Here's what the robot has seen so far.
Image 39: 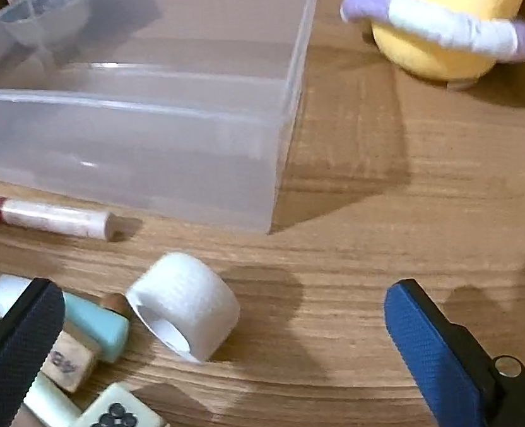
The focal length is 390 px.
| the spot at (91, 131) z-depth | 15.7 centimeters |
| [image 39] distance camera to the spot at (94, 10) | 26.4 centimeters |
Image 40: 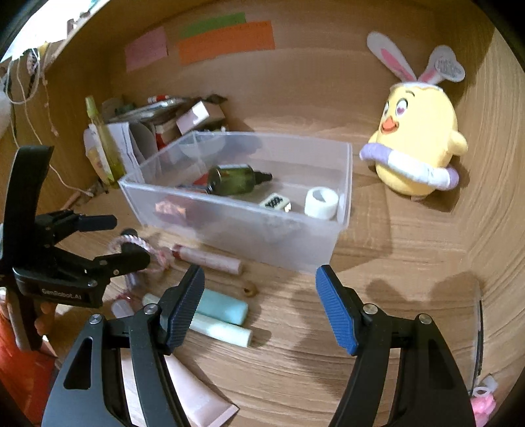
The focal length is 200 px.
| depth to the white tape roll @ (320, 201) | 21.9 centimeters |
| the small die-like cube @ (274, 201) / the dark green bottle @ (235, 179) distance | 5.6 centimeters |
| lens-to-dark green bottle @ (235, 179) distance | 24.9 centimeters |
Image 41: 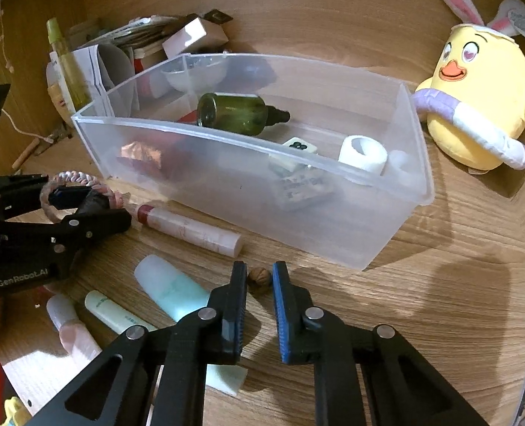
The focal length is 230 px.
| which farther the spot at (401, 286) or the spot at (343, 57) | the spot at (343, 57) |
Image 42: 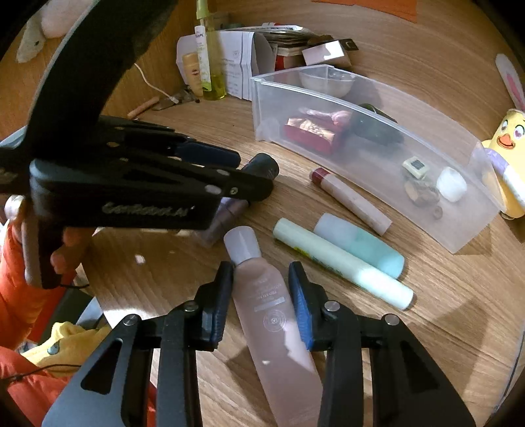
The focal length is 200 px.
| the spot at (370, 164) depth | 14.7 centimeters |
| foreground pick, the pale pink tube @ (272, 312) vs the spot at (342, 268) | the pale pink tube @ (272, 312) |
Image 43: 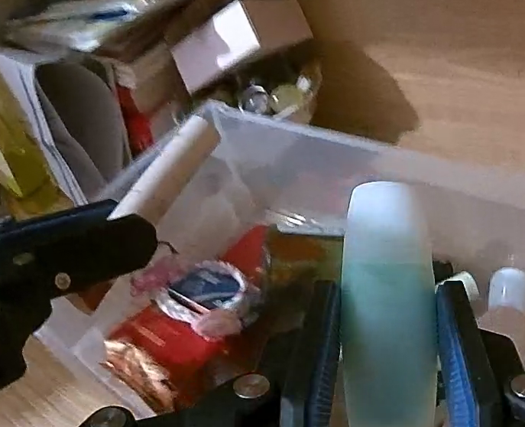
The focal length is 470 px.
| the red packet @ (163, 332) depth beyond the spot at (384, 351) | 11.4 centimeters |
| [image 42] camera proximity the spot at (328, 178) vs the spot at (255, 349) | the spot at (255, 349) |
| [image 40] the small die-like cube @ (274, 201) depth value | 24.0 centimeters |
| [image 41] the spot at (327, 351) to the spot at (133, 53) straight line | 38.4 centimeters |
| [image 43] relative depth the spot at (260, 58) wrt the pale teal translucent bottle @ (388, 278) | 19.5 centimeters |
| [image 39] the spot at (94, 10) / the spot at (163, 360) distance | 27.0 centimeters |
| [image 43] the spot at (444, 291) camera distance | 10.8 centimeters |
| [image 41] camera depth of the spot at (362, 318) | 11.3 centimeters |
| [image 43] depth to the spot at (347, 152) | 22.3 centimeters |
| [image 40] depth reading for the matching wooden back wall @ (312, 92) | 31.0 centimeters |
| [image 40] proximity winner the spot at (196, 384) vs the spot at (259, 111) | the spot at (196, 384) |
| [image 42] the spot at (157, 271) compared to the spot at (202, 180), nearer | the spot at (202, 180) |
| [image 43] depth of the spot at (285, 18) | 30.4 centimeters |
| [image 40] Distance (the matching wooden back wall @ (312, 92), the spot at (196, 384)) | 43.1 centimeters |
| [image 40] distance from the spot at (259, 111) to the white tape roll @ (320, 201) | 25.2 centimeters |
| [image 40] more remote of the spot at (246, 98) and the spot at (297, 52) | the spot at (246, 98) |
